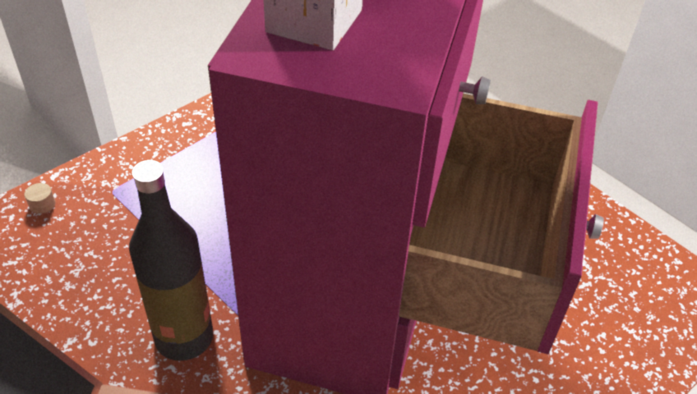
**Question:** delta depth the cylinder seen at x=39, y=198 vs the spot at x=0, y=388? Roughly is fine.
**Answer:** approximately 30 centimeters

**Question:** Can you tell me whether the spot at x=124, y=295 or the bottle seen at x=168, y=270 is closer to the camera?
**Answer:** the bottle seen at x=168, y=270

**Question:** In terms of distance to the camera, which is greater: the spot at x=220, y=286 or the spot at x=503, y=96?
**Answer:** the spot at x=503, y=96

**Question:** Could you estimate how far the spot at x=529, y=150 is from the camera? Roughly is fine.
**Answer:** approximately 94 centimeters

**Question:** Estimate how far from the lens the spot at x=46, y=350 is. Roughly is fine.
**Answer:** approximately 87 centimeters

